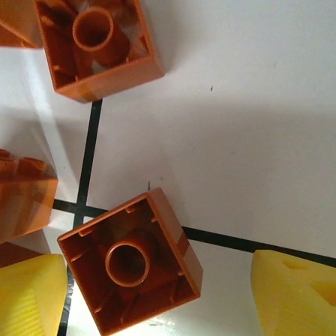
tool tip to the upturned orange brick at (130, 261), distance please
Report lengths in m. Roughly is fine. About 0.01 meters.
